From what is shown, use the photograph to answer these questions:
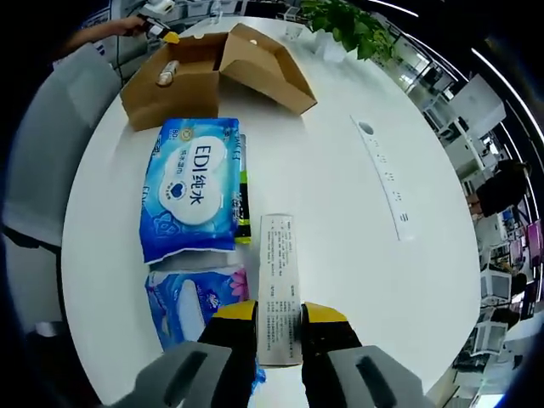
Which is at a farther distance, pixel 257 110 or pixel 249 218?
pixel 257 110

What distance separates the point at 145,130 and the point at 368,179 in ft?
1.279

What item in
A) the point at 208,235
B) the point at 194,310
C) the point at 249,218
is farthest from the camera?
the point at 249,218

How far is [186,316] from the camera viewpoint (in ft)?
0.353

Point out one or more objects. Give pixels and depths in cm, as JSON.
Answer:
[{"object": "white carton", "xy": [280, 285], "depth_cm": 11.5}]

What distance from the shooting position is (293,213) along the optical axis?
224 millimetres

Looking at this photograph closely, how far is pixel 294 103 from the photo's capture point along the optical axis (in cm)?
24.0

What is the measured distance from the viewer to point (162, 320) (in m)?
0.109

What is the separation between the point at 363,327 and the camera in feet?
0.643

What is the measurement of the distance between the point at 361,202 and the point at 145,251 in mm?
290

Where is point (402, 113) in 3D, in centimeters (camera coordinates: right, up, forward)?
(45.9, 39.2, 47.0)

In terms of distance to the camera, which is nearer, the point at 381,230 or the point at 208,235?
the point at 208,235

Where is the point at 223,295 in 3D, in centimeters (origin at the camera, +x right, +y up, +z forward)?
(-4.4, -6.1, 12.9)

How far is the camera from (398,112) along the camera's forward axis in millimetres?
455

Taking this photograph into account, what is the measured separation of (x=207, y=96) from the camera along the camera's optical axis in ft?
0.643

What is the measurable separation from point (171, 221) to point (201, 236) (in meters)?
0.038

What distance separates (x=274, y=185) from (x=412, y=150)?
0.440 meters

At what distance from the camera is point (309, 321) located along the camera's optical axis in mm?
84
